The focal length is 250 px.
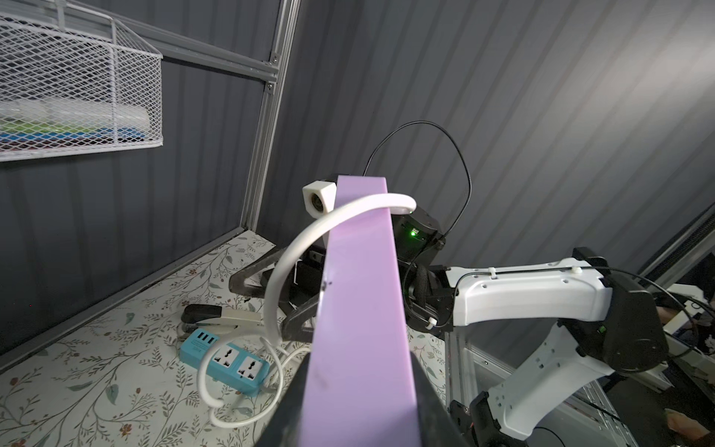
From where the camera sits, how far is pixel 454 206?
651 mm

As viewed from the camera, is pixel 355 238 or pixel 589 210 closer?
pixel 355 238

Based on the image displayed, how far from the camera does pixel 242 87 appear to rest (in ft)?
1.974

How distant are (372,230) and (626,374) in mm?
413

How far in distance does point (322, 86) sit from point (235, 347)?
1.967 ft

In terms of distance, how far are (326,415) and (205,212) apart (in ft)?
2.386

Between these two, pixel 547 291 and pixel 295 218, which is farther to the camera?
pixel 295 218

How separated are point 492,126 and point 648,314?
422 millimetres

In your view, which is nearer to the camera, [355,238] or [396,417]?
[396,417]

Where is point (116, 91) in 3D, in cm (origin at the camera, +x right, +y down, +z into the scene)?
(-26.1, -13.4, 27.1)

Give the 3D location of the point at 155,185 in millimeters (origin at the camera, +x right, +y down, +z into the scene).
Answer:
(-405, -71, 503)

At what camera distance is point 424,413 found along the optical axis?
0.066m

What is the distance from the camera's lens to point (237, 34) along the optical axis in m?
0.524

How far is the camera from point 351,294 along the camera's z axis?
91 mm

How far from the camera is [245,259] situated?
71.5 centimetres

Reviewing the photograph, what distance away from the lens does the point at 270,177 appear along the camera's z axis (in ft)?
2.591

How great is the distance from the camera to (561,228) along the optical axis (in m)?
0.595
